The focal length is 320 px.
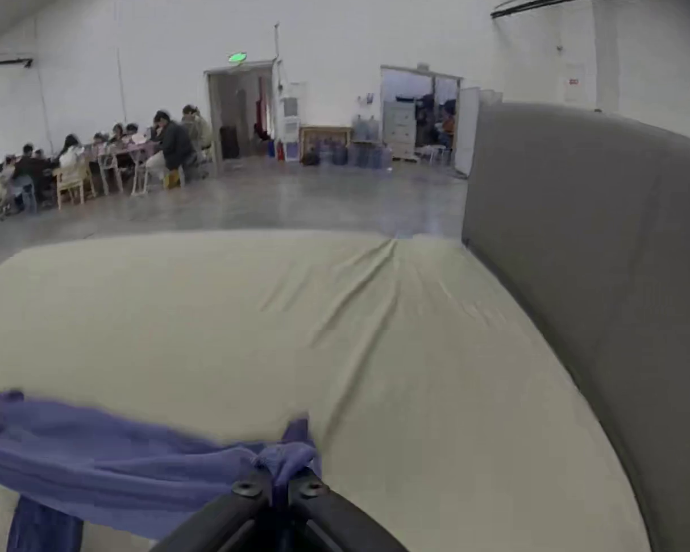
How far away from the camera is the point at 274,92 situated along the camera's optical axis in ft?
18.781

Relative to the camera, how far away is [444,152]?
23.215ft

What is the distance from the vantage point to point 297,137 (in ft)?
19.831

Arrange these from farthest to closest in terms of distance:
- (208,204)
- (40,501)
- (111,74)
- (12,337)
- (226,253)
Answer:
(111,74) > (208,204) > (226,253) > (12,337) > (40,501)

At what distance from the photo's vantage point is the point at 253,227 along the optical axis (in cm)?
265.4

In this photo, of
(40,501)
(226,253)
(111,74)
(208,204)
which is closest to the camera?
(40,501)

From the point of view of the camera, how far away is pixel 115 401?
0.401 meters

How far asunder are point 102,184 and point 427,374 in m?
5.907

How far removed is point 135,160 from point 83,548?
524.9cm

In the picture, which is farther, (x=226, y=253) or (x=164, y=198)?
(x=164, y=198)

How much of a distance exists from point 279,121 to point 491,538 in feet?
21.918

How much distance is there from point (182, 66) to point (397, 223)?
572.9cm

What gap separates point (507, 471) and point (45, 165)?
6.380 metres

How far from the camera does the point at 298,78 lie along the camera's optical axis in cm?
567.5

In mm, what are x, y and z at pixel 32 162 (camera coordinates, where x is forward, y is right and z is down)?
(3368, -4863, -2197)

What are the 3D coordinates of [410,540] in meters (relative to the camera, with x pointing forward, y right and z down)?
(0.282, 0.092, 0.292)

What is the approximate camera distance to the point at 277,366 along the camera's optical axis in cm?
52.3

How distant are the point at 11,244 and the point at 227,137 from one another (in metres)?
4.996

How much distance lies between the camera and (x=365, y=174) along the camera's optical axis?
210.06 inches

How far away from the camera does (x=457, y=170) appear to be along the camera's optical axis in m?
6.618

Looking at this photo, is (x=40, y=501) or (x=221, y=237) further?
(x=221, y=237)

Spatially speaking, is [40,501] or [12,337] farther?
[12,337]

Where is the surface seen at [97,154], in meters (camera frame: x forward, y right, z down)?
(3.953, -3.792, -2.169)
